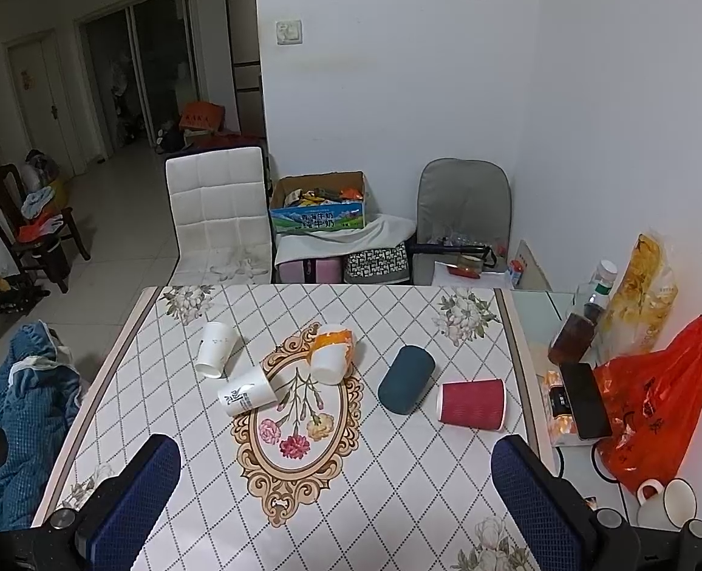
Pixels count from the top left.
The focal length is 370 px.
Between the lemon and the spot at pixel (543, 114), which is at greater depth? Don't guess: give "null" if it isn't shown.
null
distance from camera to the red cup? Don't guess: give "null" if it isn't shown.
56.1 cm
